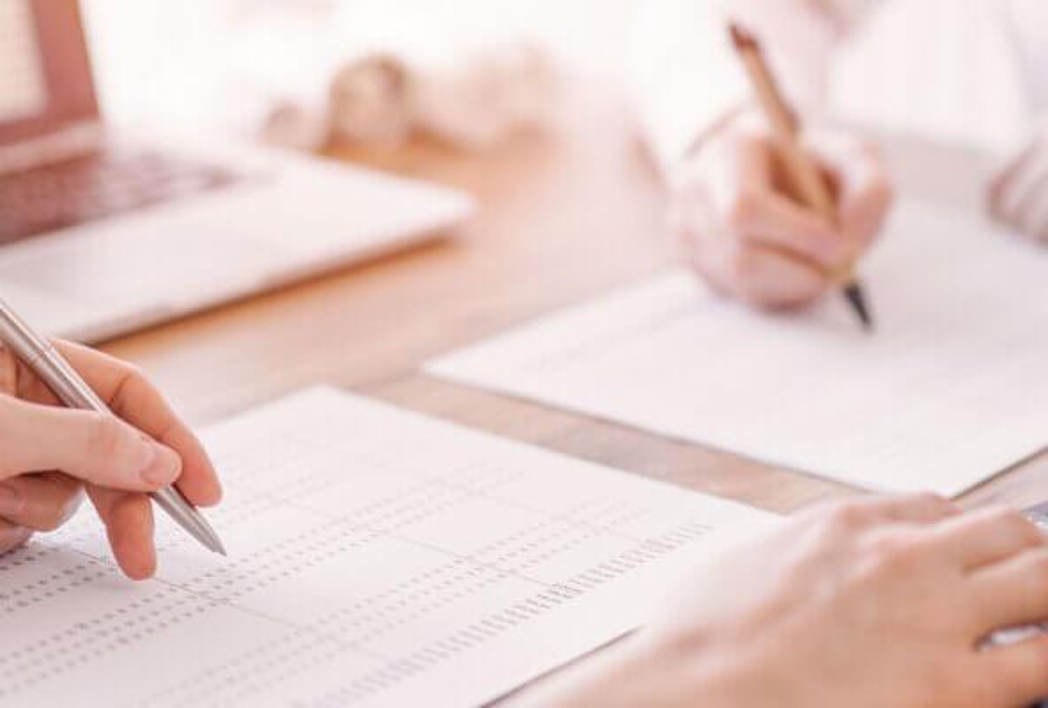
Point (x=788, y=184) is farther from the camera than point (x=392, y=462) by 6.3 in.
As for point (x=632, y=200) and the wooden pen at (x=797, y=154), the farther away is point (x=632, y=200).
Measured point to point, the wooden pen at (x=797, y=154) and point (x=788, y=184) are 0.9 in apart.
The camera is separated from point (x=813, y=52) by 47.1 in.
